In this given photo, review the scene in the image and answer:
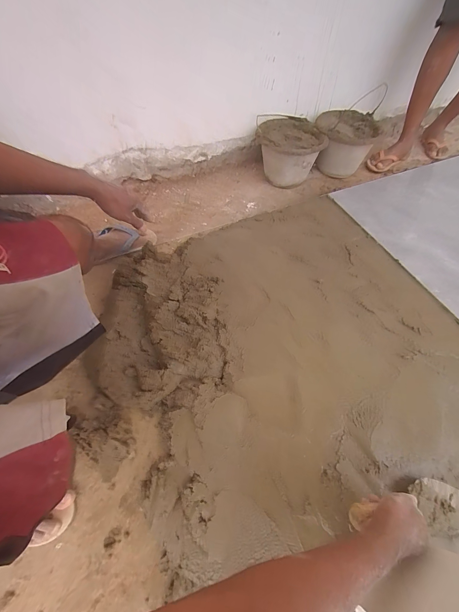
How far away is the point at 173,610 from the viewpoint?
201mm

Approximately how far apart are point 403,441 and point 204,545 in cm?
43.6

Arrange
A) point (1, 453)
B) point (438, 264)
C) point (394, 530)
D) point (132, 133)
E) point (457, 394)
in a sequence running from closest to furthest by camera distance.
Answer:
point (1, 453) < point (394, 530) < point (457, 394) < point (438, 264) < point (132, 133)

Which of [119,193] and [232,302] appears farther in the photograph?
[232,302]

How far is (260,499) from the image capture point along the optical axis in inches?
17.46

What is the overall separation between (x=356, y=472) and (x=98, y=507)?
1.676 feet

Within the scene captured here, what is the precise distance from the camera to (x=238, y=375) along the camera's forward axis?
578 millimetres

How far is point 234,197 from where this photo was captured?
1012 mm

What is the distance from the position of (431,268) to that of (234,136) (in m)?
0.824

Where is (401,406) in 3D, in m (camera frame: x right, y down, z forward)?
(0.385, 0.225, 0.530)

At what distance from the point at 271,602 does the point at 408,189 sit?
1.214 meters

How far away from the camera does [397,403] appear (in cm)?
53.2

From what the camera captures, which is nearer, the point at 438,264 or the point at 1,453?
the point at 1,453

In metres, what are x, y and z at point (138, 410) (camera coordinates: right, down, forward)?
(-0.209, 0.243, 0.577)

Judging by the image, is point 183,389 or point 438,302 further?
point 438,302

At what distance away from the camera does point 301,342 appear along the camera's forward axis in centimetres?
62.5

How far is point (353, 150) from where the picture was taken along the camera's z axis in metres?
0.959

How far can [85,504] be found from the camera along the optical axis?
19.00 inches

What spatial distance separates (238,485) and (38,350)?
43.8 cm

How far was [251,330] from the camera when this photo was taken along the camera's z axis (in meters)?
0.646

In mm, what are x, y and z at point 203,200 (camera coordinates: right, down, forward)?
(-100, -408, 1036)

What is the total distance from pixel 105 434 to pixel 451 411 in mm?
760

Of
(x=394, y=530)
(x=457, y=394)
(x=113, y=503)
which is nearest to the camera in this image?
(x=394, y=530)
